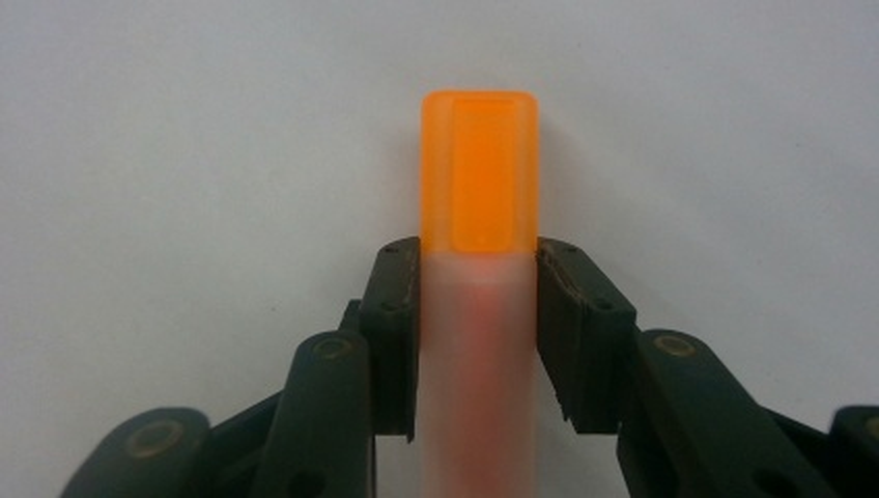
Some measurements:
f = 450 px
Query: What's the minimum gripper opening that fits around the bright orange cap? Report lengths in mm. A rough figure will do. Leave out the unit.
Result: 23
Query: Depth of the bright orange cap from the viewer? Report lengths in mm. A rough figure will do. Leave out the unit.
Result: 85
